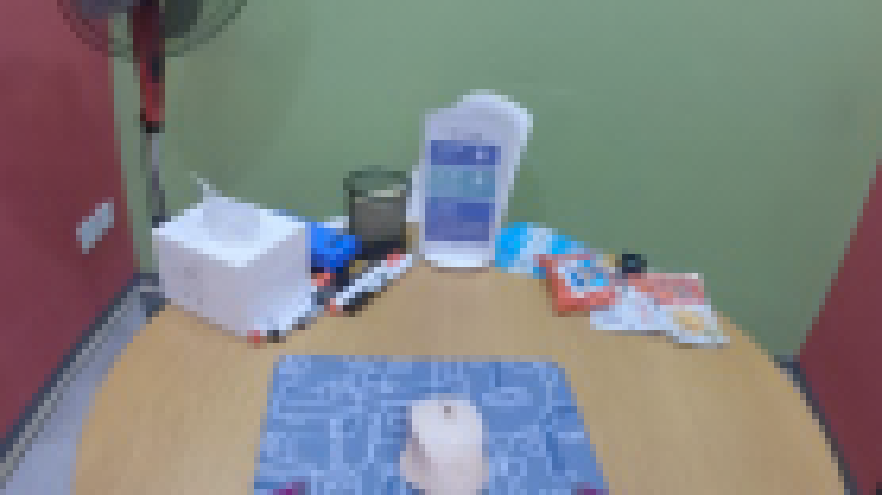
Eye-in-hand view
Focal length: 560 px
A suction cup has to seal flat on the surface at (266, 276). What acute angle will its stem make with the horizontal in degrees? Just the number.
2
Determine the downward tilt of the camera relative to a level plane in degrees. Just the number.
29
